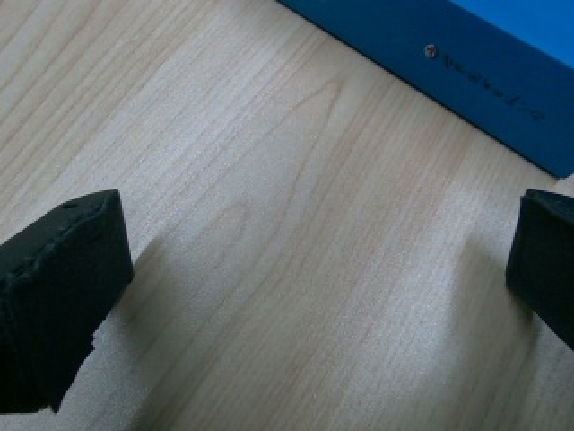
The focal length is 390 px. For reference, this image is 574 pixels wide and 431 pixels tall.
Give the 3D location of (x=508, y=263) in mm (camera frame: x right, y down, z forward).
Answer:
(53, 11, 93)

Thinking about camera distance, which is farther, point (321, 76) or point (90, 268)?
point (321, 76)

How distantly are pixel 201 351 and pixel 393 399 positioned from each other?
0.145 feet

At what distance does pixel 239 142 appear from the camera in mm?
110

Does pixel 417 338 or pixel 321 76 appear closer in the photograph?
pixel 417 338

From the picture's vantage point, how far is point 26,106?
11.5 cm

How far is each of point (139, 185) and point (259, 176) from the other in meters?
0.032

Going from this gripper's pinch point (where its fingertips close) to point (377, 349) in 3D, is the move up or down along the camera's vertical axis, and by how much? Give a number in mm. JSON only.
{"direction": "down", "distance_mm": 29}

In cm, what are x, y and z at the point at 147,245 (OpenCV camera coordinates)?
(-3.5, 0.7, 9.9)

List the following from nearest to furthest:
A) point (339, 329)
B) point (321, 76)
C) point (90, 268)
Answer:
1. point (90, 268)
2. point (339, 329)
3. point (321, 76)

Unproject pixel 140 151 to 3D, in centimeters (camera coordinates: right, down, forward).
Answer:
(-4.1, -1.8, 10.9)

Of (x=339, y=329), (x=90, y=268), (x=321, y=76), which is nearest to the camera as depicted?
(x=90, y=268)

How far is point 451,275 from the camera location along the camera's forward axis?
9.6cm

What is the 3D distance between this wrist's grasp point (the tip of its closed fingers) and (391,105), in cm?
4.0

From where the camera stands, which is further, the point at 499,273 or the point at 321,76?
the point at 321,76

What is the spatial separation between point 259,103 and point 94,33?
0.200 ft

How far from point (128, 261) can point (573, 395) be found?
105mm

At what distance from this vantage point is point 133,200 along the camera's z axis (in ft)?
0.340

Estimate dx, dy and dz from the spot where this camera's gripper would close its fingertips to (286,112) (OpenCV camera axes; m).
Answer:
(-0.011, -0.032, 0.002)

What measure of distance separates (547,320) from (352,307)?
4.0 cm

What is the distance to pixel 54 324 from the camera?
0.061 m

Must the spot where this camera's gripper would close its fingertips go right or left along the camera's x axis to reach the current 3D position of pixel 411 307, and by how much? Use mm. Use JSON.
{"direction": "right", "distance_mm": 19}

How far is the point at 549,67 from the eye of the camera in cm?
8.6

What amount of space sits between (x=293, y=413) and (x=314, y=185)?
5.5 centimetres

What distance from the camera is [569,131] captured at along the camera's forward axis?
94mm

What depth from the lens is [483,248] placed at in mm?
98

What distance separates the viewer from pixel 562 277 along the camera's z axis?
0.233ft
